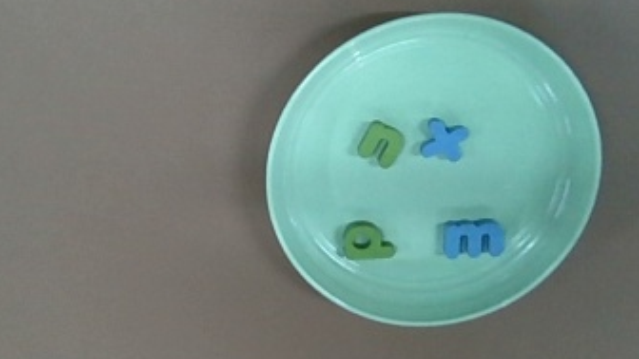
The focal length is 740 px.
Quick check: width of the green plate at (417, 219)?

19.9 cm

